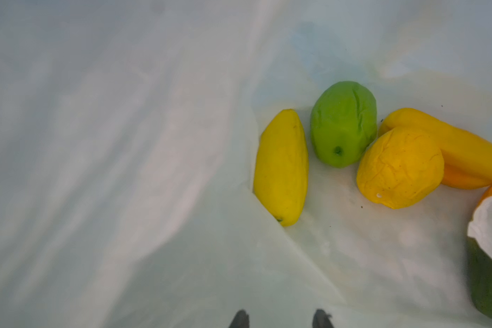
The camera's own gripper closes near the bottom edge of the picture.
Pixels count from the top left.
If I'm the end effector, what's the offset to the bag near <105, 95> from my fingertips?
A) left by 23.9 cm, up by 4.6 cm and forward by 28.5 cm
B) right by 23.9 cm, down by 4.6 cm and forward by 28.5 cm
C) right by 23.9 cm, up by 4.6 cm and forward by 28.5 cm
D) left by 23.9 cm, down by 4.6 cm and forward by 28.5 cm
A)
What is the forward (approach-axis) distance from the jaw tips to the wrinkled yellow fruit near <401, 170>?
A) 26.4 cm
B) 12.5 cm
B)
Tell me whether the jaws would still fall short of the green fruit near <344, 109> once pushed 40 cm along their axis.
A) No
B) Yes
A)
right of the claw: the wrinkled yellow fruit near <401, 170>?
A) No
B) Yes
B)
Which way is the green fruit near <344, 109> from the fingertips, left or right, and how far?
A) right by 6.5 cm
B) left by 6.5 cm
A)
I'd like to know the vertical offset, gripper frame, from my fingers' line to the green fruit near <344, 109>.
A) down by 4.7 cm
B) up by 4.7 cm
B)
